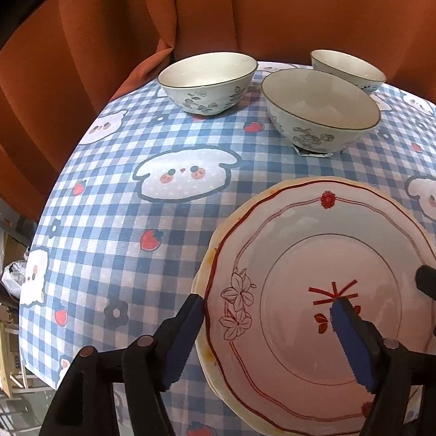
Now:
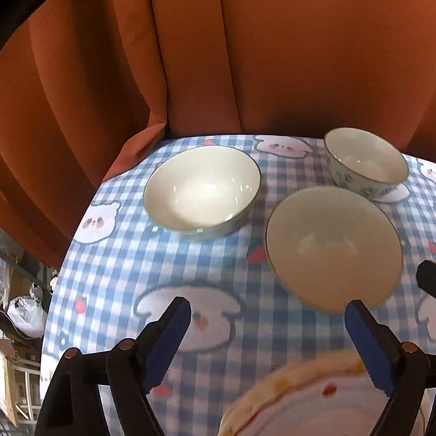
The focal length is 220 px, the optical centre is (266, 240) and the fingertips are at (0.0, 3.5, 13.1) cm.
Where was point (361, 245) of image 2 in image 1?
[343, 111]
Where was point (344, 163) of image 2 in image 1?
[328, 64]
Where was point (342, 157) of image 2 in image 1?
[326, 61]
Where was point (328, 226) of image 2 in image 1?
[317, 96]
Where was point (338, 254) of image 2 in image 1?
[325, 117]
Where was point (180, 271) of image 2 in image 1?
[181, 141]
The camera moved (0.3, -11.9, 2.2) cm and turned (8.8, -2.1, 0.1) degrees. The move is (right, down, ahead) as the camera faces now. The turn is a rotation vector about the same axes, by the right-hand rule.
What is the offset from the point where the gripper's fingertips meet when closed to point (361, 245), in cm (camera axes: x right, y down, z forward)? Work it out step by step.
In image 1: (343, 111)
Lens distortion: too large to triangulate
Estimated depth: about 20.8 cm
Right of the camera: about 9.5 cm
Down from the camera: about 0.5 cm
From the fingertips = (right, down, depth) - fingertips = (9.5, 0.5, 20.8) - (0.0, 3.5, 13.1) = (9.5, -3.0, 7.7) cm
Would the fingertips close on that exact spot? no
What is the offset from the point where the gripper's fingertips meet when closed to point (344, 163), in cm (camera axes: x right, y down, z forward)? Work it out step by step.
In image 1: (328, 64)
Lens distortion: too large to triangulate
Estimated depth: about 29.3 cm
Right of the camera: about 11.4 cm
Down from the camera: about -11.3 cm
From the fingertips = (right, down, depth) - fingertips = (11.4, -11.3, 29.3) - (0.0, 3.5, 13.1) = (11.4, -14.8, 16.2) cm
Would the fingertips close on that exact spot? no
